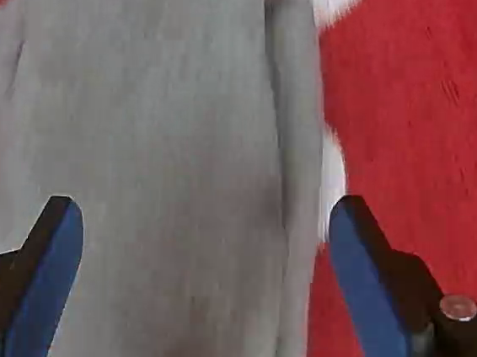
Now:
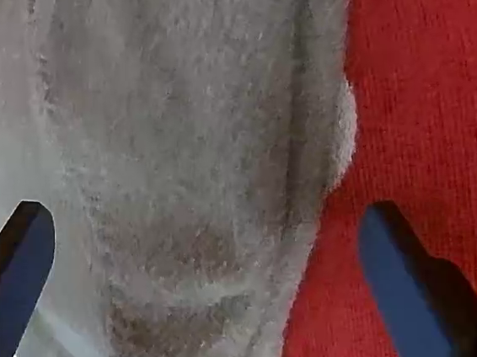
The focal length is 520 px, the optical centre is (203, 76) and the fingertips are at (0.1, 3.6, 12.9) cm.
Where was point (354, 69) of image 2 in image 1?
[335, 127]
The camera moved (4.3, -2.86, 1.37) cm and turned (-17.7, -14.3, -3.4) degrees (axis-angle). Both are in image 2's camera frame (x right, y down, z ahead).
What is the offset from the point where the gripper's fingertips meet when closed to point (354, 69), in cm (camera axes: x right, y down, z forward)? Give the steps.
In image 1: (335, 127)
Lens distortion: small
Corrected for the turn = (335, 127) rotated by (17.7, 14.3, 3.4) degrees = (492, -26)
Parallax in x = 492 - 354 = 138 px
Pixels from centre = 492 - 203 = 289 px
Depth = (focal length * move right - pixels from centre * move ahead) / parallax = (520 * 4.3 - 289 * 1.37) / 138 = (2236 - 395.93) / 138 = 1840.07 / 138 = 13.3 cm
Right of the camera = (x - centre x) * depth / focal length = (354 - 203) * 13.3 / 520 = 3.9 cm
Down from the camera = (y - centre y) * depth / focal length = (69 - 76) * 13.3 / 520 = -0.2 cm
Offset = (right, down, depth) - fingertips = (3.9, -0.2, 13.3) - (0.1, 3.6, 12.9) = (3.8, -3.8, 0.4) cm
Between the fingers? no
